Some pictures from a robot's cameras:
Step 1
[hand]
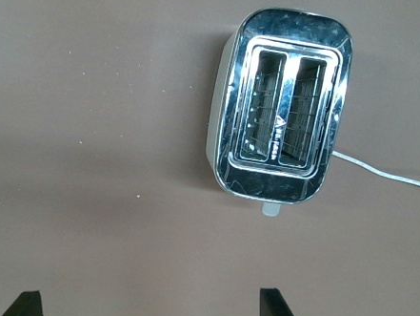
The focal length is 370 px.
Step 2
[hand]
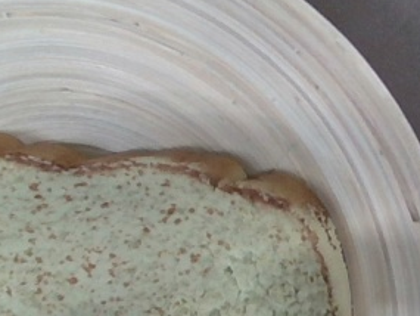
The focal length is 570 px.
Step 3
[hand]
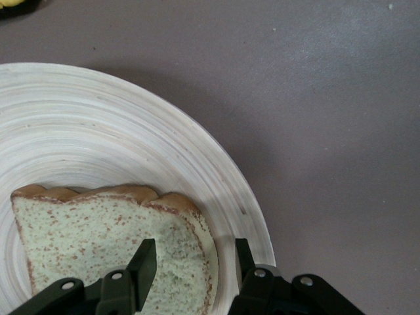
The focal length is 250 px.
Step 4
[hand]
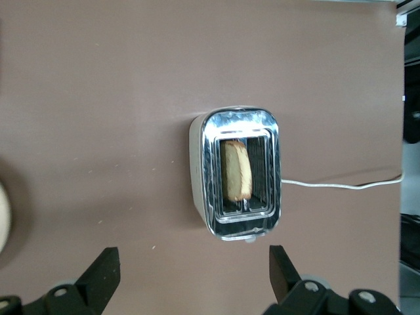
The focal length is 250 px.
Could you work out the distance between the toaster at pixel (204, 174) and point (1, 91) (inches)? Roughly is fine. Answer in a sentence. The distance from the toaster at pixel (204, 174) to point (1, 91) is 18 inches.
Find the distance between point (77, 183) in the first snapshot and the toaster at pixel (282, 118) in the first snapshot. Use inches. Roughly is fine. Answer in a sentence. The distance from point (77, 183) in the first snapshot to the toaster at pixel (282, 118) in the first snapshot is 15 inches.
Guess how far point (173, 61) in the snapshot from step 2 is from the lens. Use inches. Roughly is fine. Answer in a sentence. In camera coordinates, point (173, 61) in the snapshot from step 2 has a depth of 8 inches.
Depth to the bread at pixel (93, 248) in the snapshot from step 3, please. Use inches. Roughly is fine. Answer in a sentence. Measured from the camera, the bread at pixel (93, 248) in the snapshot from step 3 is 7 inches away.
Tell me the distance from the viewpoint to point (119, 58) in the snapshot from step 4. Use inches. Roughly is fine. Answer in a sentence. The range from the camera to point (119, 58) in the snapshot from step 4 is 22 inches.
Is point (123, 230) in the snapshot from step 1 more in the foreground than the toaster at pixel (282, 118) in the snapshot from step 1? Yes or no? no
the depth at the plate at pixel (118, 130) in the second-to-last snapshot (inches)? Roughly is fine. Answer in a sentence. From the lens, the plate at pixel (118, 130) in the second-to-last snapshot is about 7 inches away.
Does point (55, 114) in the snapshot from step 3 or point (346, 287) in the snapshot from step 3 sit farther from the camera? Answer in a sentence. Given point (55, 114) in the snapshot from step 3 and point (346, 287) in the snapshot from step 3, the farther one from the lens is point (346, 287) in the snapshot from step 3.
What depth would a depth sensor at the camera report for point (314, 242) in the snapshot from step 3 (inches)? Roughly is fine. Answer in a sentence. From the lens, point (314, 242) in the snapshot from step 3 is about 8 inches away.
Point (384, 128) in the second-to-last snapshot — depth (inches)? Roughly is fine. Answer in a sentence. The camera is separated from point (384, 128) in the second-to-last snapshot by 7 inches.
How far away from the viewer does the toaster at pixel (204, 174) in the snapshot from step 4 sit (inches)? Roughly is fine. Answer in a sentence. The toaster at pixel (204, 174) in the snapshot from step 4 has a depth from the camera of 18 inches.
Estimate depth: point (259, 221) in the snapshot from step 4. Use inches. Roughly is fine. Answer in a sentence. From where the picture was taken, point (259, 221) in the snapshot from step 4 is about 19 inches away.
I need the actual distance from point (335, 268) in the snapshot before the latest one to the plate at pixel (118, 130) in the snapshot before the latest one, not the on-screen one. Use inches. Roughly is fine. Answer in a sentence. The 3D distance between point (335, 268) in the snapshot before the latest one and the plate at pixel (118, 130) in the snapshot before the latest one comes to 8 inches.
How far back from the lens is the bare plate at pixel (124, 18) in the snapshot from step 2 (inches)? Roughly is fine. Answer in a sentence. The camera sees the bare plate at pixel (124, 18) in the snapshot from step 2 at a depth of 8 inches.
